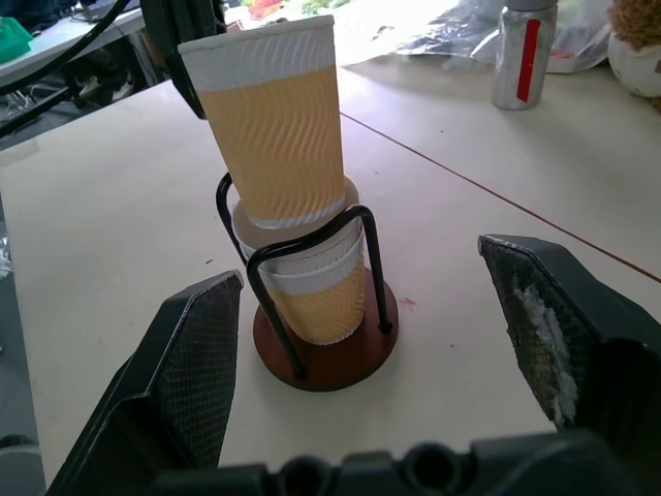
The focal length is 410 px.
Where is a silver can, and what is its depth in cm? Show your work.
Position in the image: (521, 54)
Edge pixels: (496, 51), (549, 56)
Apparent span = sqrt((549 - 496)**2 + (56 - 51)**2) = 53 px
Physical span ~ 5.1 cm
Distance from the camera = focal length * physical span / apparent span = 410 * 5.1 / 53 = 39.5 cm
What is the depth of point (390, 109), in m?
0.491
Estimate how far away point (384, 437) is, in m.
0.220
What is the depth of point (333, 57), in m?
0.158
